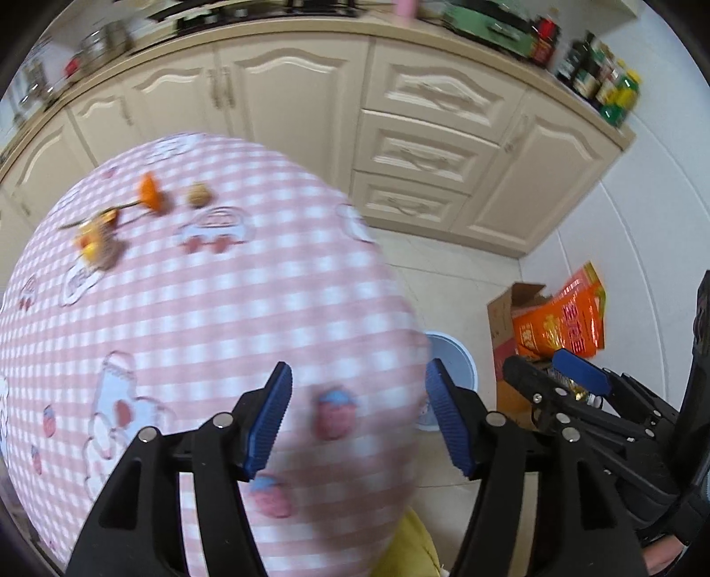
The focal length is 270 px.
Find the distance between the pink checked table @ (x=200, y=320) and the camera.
Its depth is about 16.1 centimeters.
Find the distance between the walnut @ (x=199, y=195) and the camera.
Its depth is about 19.2 centimeters.
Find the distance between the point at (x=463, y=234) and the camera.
Its depth is about 102.4 centimeters.
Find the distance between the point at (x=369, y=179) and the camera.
Its depth is about 83.3 centimeters.
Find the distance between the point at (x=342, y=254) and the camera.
Its depth is about 19.1 centimeters.
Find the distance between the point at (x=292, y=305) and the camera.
Its depth is about 17.2 centimeters.
